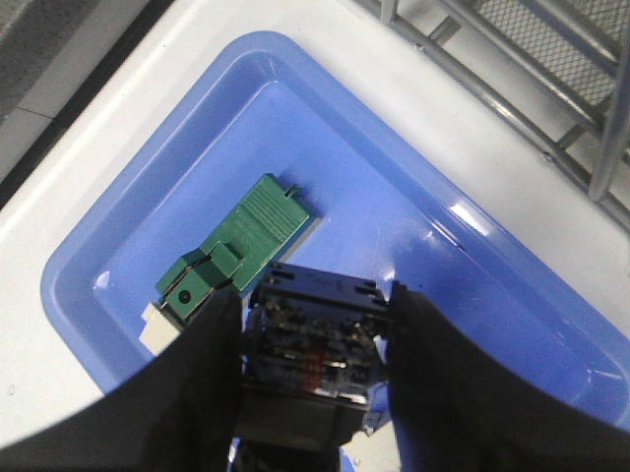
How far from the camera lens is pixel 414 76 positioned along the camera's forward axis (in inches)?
12.55

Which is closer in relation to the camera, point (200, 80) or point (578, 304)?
point (578, 304)

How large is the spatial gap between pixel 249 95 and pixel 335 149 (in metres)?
0.07

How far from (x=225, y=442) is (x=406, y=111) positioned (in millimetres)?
257

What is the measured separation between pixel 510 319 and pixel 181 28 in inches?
11.99

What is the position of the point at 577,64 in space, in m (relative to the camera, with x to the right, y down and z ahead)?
(0.148, -0.085, 0.276)

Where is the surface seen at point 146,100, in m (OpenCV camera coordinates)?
(-0.128, -0.086, 0.368)

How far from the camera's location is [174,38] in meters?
0.36

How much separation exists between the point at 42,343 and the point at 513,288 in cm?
34.9

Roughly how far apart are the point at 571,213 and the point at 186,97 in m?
0.25

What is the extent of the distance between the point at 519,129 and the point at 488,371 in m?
0.23

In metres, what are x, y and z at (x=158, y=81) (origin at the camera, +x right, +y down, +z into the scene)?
(-0.118, -0.100, 0.366)

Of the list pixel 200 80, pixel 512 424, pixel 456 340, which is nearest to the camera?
pixel 512 424

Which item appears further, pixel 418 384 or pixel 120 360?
pixel 120 360

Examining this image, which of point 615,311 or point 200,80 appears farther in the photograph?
point 200,80

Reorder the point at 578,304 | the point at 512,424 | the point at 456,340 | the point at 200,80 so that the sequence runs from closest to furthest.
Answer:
the point at 512,424
the point at 456,340
the point at 578,304
the point at 200,80

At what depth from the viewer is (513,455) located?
59 mm

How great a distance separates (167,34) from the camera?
1.198 feet

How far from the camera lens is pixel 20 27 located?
11.43 inches

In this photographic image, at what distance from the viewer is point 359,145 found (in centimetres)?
31.1

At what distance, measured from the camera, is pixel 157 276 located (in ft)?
1.16

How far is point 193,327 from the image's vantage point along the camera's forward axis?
0.10 meters

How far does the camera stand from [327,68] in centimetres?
33.4
